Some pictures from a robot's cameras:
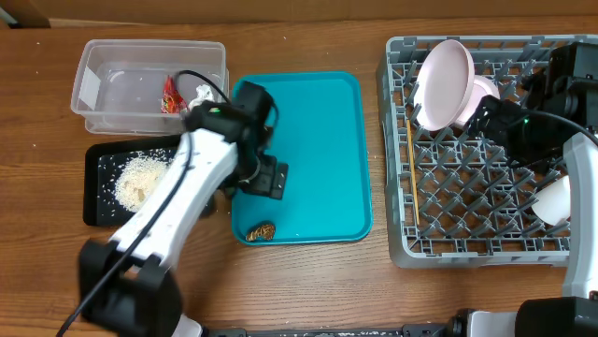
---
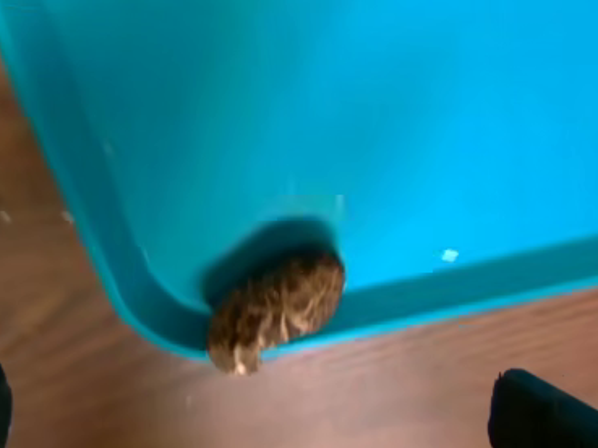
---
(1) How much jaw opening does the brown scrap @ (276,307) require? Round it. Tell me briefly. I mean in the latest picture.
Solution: I'd say 3 cm.
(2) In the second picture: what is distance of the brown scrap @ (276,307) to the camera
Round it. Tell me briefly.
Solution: Close to 20 cm.
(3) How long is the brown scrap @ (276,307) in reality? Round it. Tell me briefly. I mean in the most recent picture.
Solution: Around 6 cm long.
